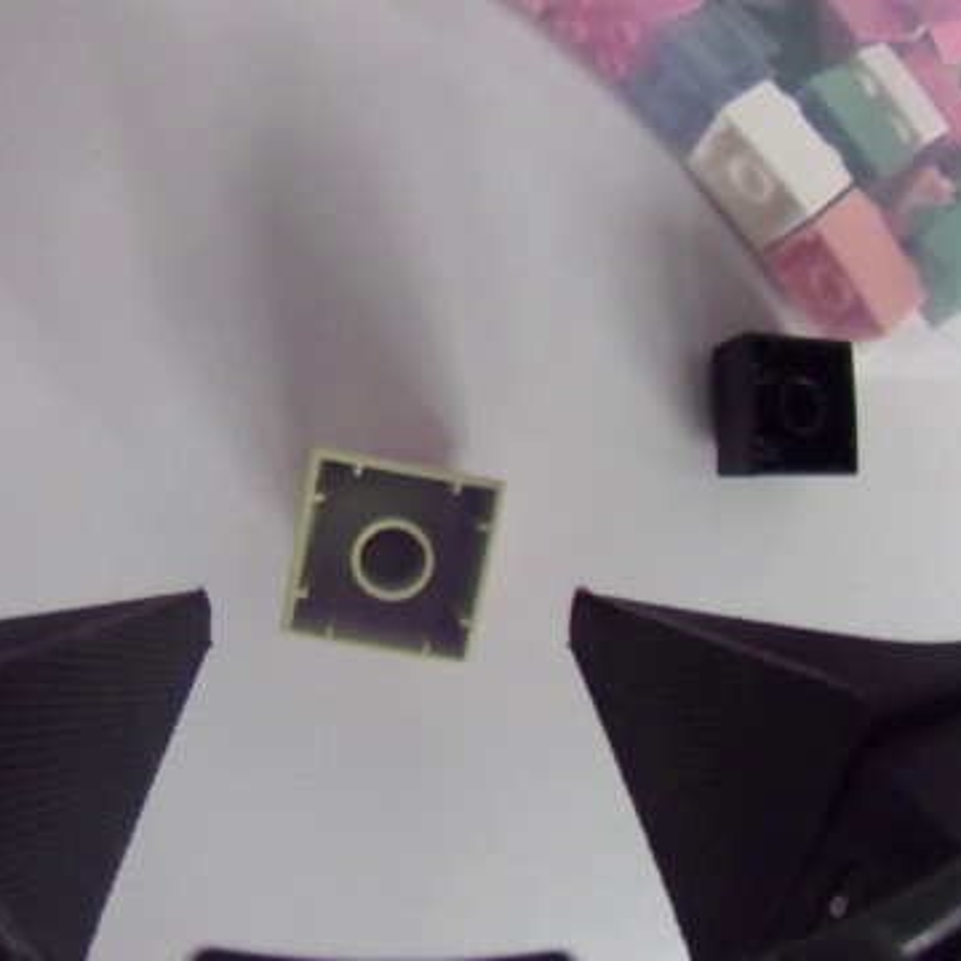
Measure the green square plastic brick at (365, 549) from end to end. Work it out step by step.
Physical span ≈ 3.1 cm
Opposite edges: (301, 538), (485, 571)
Apparent span = √((485 - 301)² + (571 - 538)²) = 187 px
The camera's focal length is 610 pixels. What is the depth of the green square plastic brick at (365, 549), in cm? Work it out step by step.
Depth = focal length × physical span / apparent span = 610 × 3.1 / 187 = 10.1 cm
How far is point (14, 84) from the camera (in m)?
0.16
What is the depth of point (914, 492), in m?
0.13
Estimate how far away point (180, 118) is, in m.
0.15
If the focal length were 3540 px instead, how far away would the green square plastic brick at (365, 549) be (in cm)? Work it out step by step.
Depth = focal length × physical span / apparent span = 3540 × 3.1 / 187 = 58.7 cm
